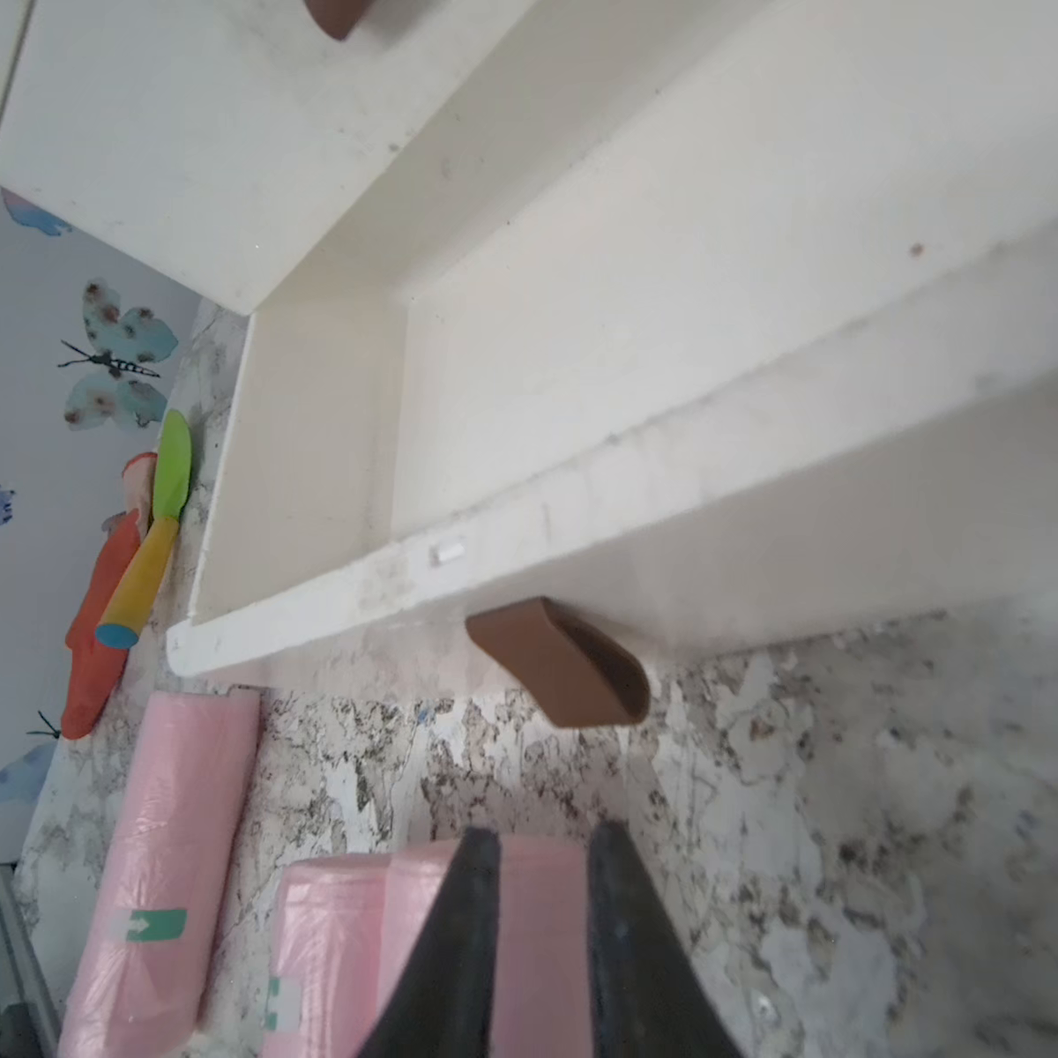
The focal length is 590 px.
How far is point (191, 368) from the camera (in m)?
0.577
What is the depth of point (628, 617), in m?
0.105
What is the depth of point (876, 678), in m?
0.120
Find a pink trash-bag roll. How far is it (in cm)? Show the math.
Pixel: (138, 986)
Endpoints: (106, 861), (222, 891)
Apparent size = √((222 − 106)² + (891 − 861)²) = 120 px
Real size ≈ 4.8 cm
Distance = focal length × real size ÷ apparent size = 590 × 4.8 ÷ 120 = 23.6 cm
